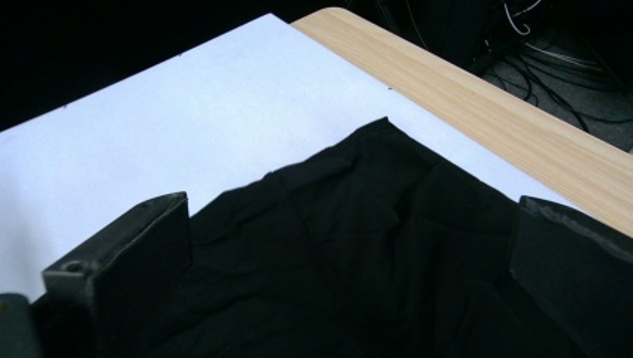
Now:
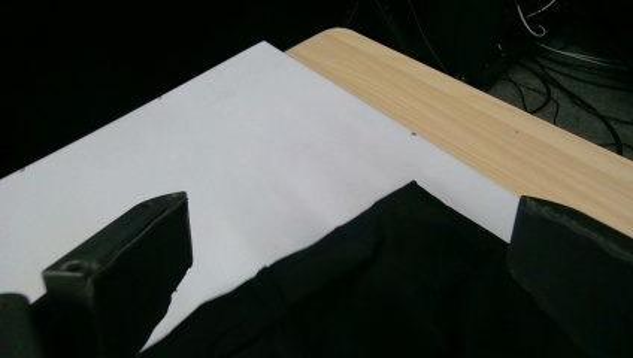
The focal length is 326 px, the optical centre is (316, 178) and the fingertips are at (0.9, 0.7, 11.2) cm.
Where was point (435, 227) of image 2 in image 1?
[398, 147]
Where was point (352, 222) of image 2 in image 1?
[338, 144]
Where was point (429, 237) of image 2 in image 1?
[393, 154]
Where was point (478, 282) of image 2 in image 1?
[424, 182]
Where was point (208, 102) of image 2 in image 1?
[221, 59]
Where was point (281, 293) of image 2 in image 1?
[283, 184]
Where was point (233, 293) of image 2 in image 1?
[246, 185]
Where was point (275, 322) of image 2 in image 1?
[278, 202]
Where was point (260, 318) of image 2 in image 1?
[267, 200]
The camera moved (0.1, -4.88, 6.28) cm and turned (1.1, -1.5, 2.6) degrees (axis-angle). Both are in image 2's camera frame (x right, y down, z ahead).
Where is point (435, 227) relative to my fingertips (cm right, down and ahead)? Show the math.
In image 1: (398, 147)
Lens distortion: small
Without the rotation = (398, 147) rotated by (-1.1, 1.5, -2.6) degrees = (406, 149)
Disparity in y = 149 - 227 = -78 px
Pixels from centre = 149 - 178 = -29 px
Depth = (focal length * move down - pixels from centre * move ahead) / disparity = (326 * (-4.88) - (-29) * 6.28) / (-78) = (-1590.88 - (-182.12)) / (-78) = -1408.76 / (-78) = 18.1 cm
Right of the camera = (x - centre x) * depth / focal length = (435 - 316) * 18.1 / 326 = 6.6 cm
Down from the camera = (y - centre y) * depth / focal length = (227 - 178) * 18.1 / 326 = 2.7 cm
Offset = (right, down, depth) - fingertips = (6.6, 2.7, 18.1) - (0.9, 0.7, 11.2) = (5.7, 2.0, 6.9) cm
Between the fingers? no
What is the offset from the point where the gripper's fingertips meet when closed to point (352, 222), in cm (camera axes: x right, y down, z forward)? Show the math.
In image 1: (338, 144)
Lens distortion: small
Without the rotation = (338, 144) rotated by (-1.1, 1.5, -2.6) degrees = (345, 149)
Disparity in y = 149 - 222 = -73 px
Pixels from centre = 149 - 178 = -29 px
Depth = (focal length * move down - pixels from centre * move ahead) / disparity = (326 * (-4.88) - (-29) * 6.28) / (-73) = (-1590.88 - (-182.12)) / (-73) = -1408.76 / (-73) = 19.3 cm
Right of the camera = (x - centre x) * depth / focal length = (352 - 316) * 19.3 / 326 = 2.1 cm
Down from the camera = (y - centre y) * depth / focal length = (222 - 178) * 19.3 / 326 = 2.6 cm
Offset = (right, down, depth) - fingertips = (2.1, 2.6, 19.3) - (0.9, 0.7, 11.2) = (1.2, 1.9, 8.1) cm
Between the fingers? no
